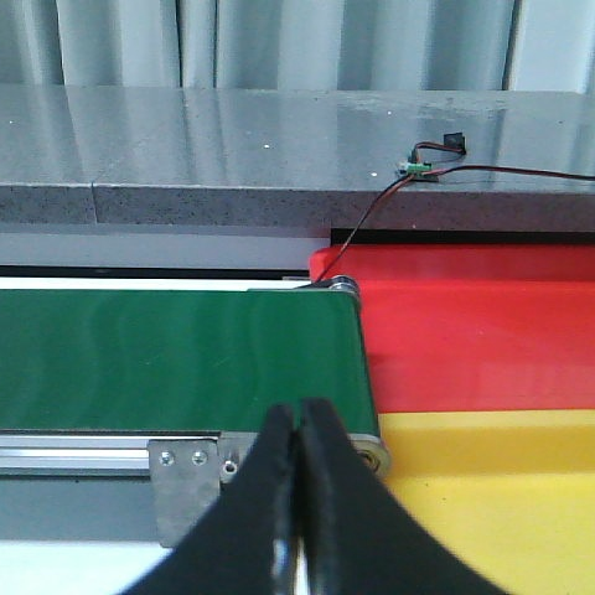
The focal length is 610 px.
Of left or right, which half of the picture contains the part of the yellow tray @ (552, 501)? right
To put the red tray @ (475, 327) dead centre, is aiming the camera a bit more to the right the correct fix? yes
